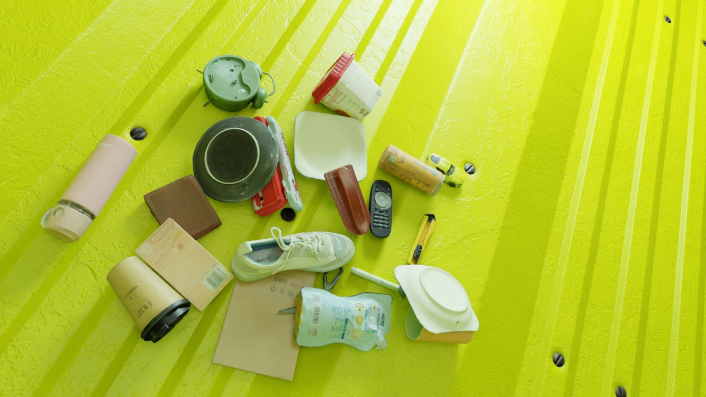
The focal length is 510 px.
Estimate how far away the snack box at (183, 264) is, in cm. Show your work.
Opposite edges: (151, 233), (218, 294)
Actual size across the view ~ 16.0 cm
Size in the image = sqrt((218 - 151)**2 + (294 - 233)**2) = 91 px
Distance from the camera = focal length * actual size / size in the image = 510 * 16.0 / 91 = 89.7 cm
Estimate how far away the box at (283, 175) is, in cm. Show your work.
Opposite edges: (255, 116), (281, 209)
Actual size across the view ~ 19.8 cm
Size in the image = sqrt((281 - 255)**2 + (209 - 116)**2) = 97 px
Distance from the camera = focal length * actual size / size in the image = 510 * 19.8 / 97 = 104.1 cm
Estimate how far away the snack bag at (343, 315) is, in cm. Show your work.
Opposite edges: (294, 316), (390, 324)
Actual size across the view ~ 18.2 cm
Size in the image = sqrt((390 - 294)**2 + (324 - 316)**2) = 96 px
Distance from the camera = focal length * actual size / size in the image = 510 * 18.2 / 96 = 96.7 cm
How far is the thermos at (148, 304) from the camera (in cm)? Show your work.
Opposite edges: (111, 268), (173, 328)
Actual size across the view ~ 14.4 cm
Size in the image = sqrt((173 - 111)**2 + (328 - 268)**2) = 86 px
Distance from the camera = focal length * actual size / size in the image = 510 * 14.4 / 86 = 85.4 cm
